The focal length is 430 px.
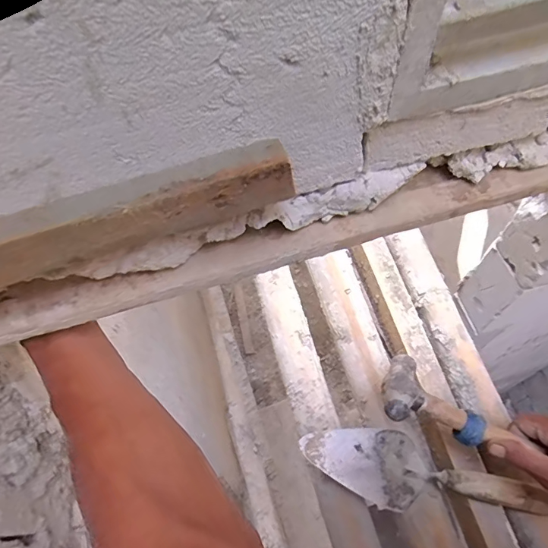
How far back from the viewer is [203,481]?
288 mm

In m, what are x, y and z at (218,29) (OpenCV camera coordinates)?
(-0.025, -0.112, 0.197)

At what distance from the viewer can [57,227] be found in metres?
0.249

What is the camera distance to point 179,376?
1.223 metres

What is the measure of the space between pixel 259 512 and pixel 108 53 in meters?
1.089

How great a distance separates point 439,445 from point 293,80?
486mm

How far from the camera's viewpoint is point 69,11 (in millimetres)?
176

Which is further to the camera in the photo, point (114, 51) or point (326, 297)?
point (326, 297)

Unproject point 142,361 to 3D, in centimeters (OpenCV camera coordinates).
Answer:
(-27.8, 18.6, 91.7)

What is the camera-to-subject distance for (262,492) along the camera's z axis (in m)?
1.088

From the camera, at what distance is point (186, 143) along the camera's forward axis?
24.7 centimetres

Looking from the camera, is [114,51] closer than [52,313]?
Yes

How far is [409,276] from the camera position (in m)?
0.621

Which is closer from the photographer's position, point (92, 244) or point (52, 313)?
point (92, 244)

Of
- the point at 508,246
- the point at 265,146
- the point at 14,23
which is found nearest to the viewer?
the point at 14,23

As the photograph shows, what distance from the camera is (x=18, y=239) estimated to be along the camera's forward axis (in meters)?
0.251

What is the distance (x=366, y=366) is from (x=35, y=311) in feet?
1.305

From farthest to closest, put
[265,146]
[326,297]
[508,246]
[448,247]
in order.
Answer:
1. [448,247]
2. [508,246]
3. [326,297]
4. [265,146]

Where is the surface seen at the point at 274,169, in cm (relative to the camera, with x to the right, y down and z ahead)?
(0.1, -6.2, 25.5)

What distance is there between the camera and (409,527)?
50.1 centimetres

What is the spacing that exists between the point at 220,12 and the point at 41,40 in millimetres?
77

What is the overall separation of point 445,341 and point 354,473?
21.5 cm

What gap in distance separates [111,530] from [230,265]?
189 mm
